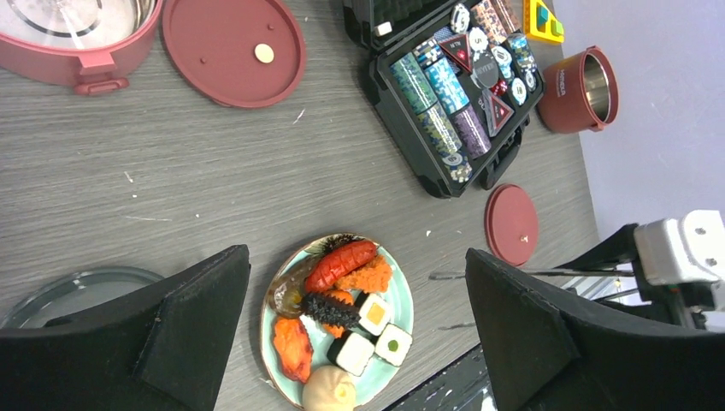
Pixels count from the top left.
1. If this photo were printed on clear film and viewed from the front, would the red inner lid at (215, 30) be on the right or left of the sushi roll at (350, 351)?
left
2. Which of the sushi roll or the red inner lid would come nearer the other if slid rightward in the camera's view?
the red inner lid
